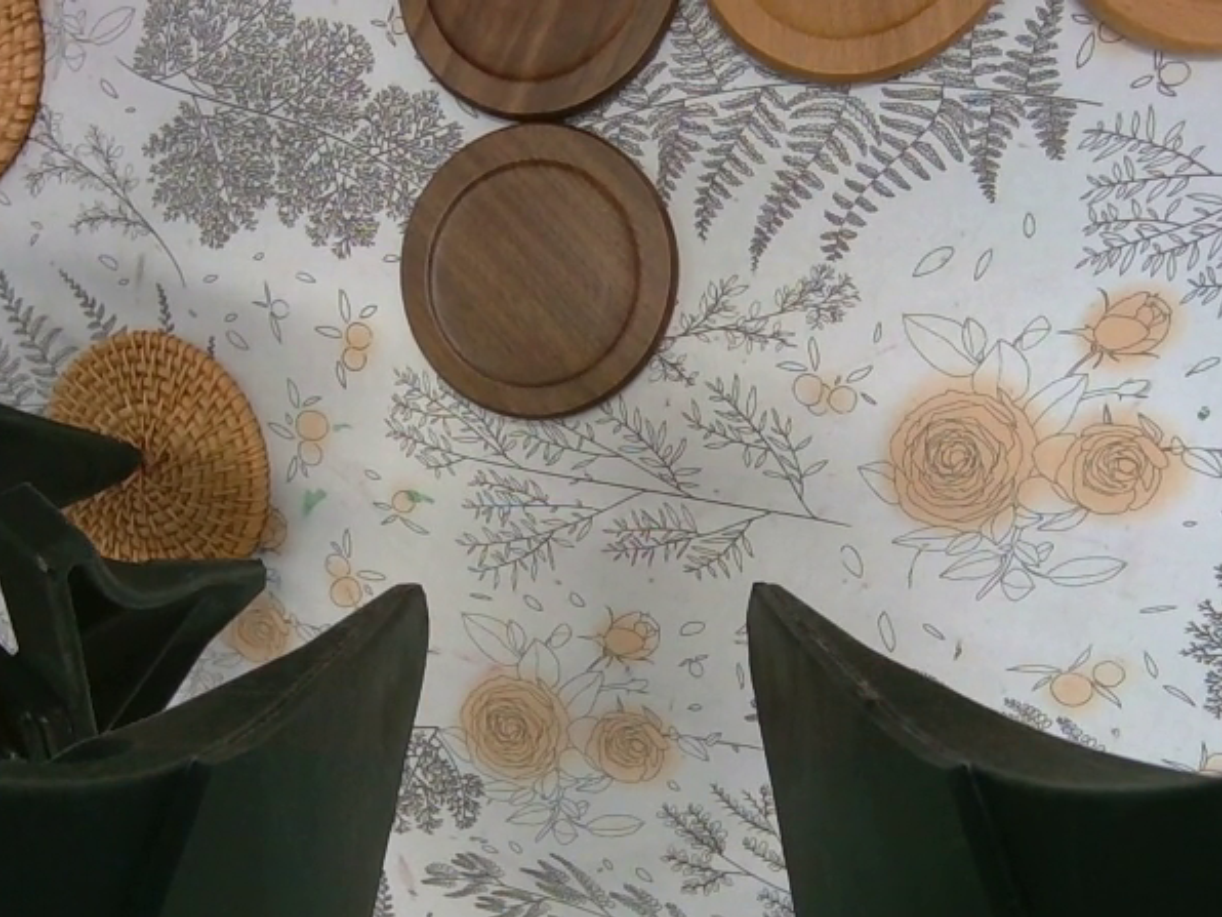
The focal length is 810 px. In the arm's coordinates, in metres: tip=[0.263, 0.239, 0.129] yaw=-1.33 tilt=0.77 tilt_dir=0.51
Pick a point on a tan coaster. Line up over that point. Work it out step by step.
Tan coaster: pixel (819, 40)
Going straight down, the gripper lands at: (679, 515)
Error right in the image ≈ 0.038 m
Error up in the image ≈ 0.136 m
Image right, in the arm's axes = (cos(yaw), sin(yaw)) = (cos(-1.33), sin(-1.33)) = (0.238, -0.971)
Image up, in the arm's axes = (-sin(yaw), cos(yaw)) = (0.971, 0.238)
Move = error right × image right + error up × image up = 0.038 × (0.238, -0.971) + 0.136 × (0.971, 0.238) = (0.141, -0.005) m
Target = tip + move = (0.263, 0.239) + (0.141, -0.005) = (0.404, 0.234) m
Distance to move = √(0.141² + (-0.005)²) = 0.141 m
Lined up to begin with (within 0.02 m)? 0.141 ≥ 0.02, so no
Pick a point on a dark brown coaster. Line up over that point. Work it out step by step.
Dark brown coaster: pixel (540, 257)
Going straight down, the gripper lands at: (679, 515)
Error right in the image ≈ -0.043 m
Error up in the image ≈ 0.080 m
Image right, in the arm's axes = (cos(yaw), sin(yaw)) = (cos(-1.33), sin(-1.33)) = (0.238, -0.971)
Image up, in the arm's axes = (-sin(yaw), cos(yaw)) = (0.971, 0.238)
Move = error right × image right + error up × image up = -0.043 × (0.238, -0.971) + 0.080 × (0.971, 0.238) = (0.067, 0.061) m
Target = tip + move = (0.263, 0.239) + (0.067, 0.061) = (0.330, 0.300) m
Distance to move = √(0.067² + 0.061²) = 0.091 m
Lined up to begin with (within 0.02 m)? 0.091 ≥ 0.02, so no
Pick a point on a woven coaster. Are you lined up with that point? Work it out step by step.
Woven coaster: pixel (144, 388)
Going straight down, the gripper lands at: (679, 515)
Error right in the image ≈ -0.195 m
Error up in the image ≈ 0.041 m
Image right, in the arm's axes = (cos(yaw), sin(yaw)) = (cos(-1.33), sin(-1.33)) = (0.238, -0.971)
Image up, in the arm's axes = (-sin(yaw), cos(yaw)) = (0.971, 0.238)
Move = error right × image right + error up × image up = -0.195 × (0.238, -0.971) + 0.041 × (0.971, 0.238) = (-0.007, 0.199) m
Target = tip + move = (0.263, 0.239) + (-0.007, 0.199) = (0.256, 0.438) m
Distance to move = √((-0.007)² + 0.199²) = 0.199 m
Lined up (within 0.02 m)? 0.199 ≥ 0.02, so no
